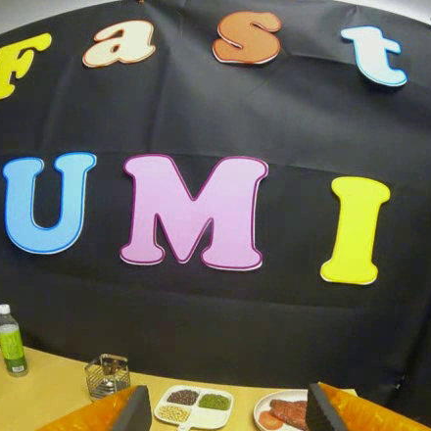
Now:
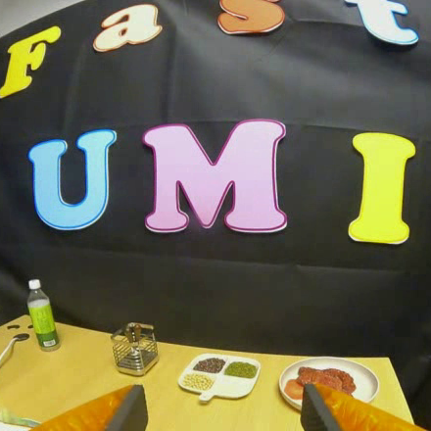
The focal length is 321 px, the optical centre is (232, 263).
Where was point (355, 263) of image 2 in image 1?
[324, 301]
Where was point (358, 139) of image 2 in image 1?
[337, 182]
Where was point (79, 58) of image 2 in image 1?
[67, 71]
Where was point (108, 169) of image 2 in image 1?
[85, 195]
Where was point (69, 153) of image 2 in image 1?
[45, 173]
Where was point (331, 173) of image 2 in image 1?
[308, 215]
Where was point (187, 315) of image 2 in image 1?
[157, 346]
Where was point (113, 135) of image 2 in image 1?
[93, 159]
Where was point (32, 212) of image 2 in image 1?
[3, 231]
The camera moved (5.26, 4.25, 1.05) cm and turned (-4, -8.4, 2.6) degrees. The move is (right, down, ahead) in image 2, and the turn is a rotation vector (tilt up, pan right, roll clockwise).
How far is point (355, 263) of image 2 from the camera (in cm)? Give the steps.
Match in image 1: (324, 301)
Lens distortion: too large to triangulate
Estimated depth ≈ 73.7 cm
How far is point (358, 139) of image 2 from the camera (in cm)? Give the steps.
Match in image 1: (337, 182)
Lens distortion: too large to triangulate
Estimated depth ≈ 66.6 cm
